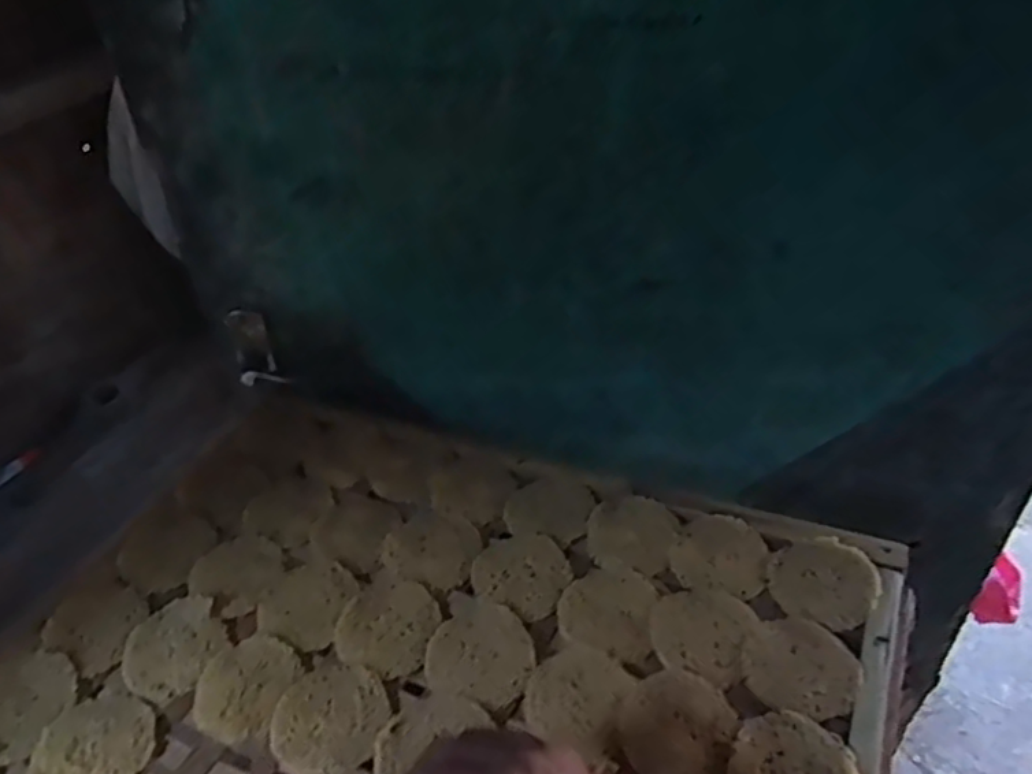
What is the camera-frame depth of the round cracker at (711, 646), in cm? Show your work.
Edges: (650, 611), (742, 649)
True size across the view ≈ 7.4 cm
Size in pixels = √((742 - 650)² + (649 - 611)²) = 100 px
Focal length ≈ 770 px
Distance from the camera = focal length × true size / size in pixels = 770 × 7.4 / 100 = 57.0 cm
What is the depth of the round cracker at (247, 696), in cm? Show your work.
Edges: (275, 637), (213, 738)
True size across the view ≈ 8.7 cm
Size in pixels = √((275 - 213)² + (738 - 637)²) = 119 px
Distance from the camera = focal length × true size / size in pixels = 770 × 8.7 / 119 = 56.3 cm
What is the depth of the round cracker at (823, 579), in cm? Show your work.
Edges: (767, 585), (881, 585)
True size across the view ≈ 8.9 cm
Size in pixels = 881 - 767 = 114 px
Distance from the camera = focal length × true size / size in pixels = 770 × 8.9 / 114 = 60.1 cm
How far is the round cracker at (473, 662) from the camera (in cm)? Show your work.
Edges: (432, 635), (533, 670)
True size across the view ≈ 8.0 cm
Size in pixels = √((533 - 432)² + (670 - 635)²) = 107 px
Distance from the camera = focal length × true size / size in pixels = 770 × 8.0 / 107 = 57.6 cm
